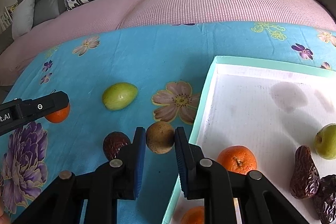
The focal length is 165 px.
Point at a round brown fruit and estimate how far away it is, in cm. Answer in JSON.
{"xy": [160, 141], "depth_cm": 11.9}
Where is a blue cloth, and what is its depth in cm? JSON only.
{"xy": [132, 55], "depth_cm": 31.1}
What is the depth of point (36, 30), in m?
0.89
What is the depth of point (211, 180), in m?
0.06
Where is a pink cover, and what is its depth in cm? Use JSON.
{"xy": [212, 1], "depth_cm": 39.1}
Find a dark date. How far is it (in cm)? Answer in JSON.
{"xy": [115, 145], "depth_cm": 16.4}
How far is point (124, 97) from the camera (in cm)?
22.2
